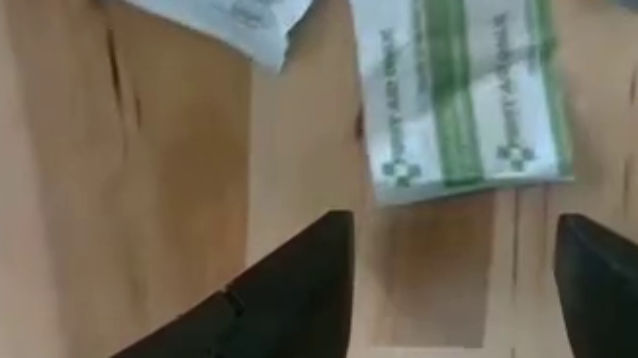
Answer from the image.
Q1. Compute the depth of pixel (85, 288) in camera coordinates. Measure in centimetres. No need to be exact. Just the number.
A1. 12

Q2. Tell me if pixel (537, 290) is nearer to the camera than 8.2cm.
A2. no

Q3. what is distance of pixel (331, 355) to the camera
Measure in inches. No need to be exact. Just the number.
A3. 4

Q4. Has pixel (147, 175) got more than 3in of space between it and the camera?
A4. yes

